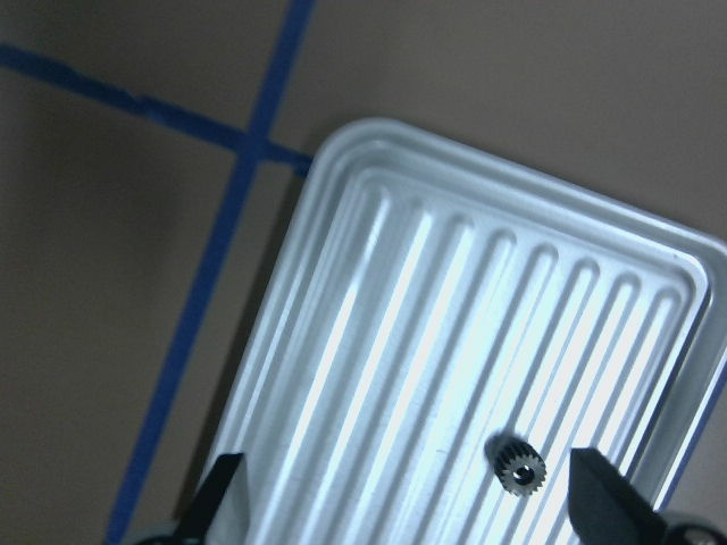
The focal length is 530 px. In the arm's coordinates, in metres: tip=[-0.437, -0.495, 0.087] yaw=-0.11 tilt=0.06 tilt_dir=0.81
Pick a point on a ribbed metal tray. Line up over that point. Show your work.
Ribbed metal tray: pixel (460, 298)
Going straight down, the gripper lands at: (386, 385)
Offset right in the image ~ 0.035 m
Offset up in the image ~ 0.041 m
Image right, in the arm's axes = (cos(yaw), sin(yaw)) = (cos(-0.11), sin(-0.11)) = (0.994, -0.110)
Image up, in the arm's axes = (-sin(yaw), cos(yaw)) = (0.110, 0.994)
Move = offset right * image right + offset up * image up = 0.035 * (0.994, -0.110) + 0.041 * (0.110, 0.994) = (0.039, 0.037) m
New position = tip + move = (-0.437, -0.495) + (0.039, 0.037) = (-0.398, -0.458) m
Length of the move = sqrt(0.039**2 + 0.037**2) = 0.054 m
Already lined up (within 0.02 m)? 0.054 >= 0.02, so no
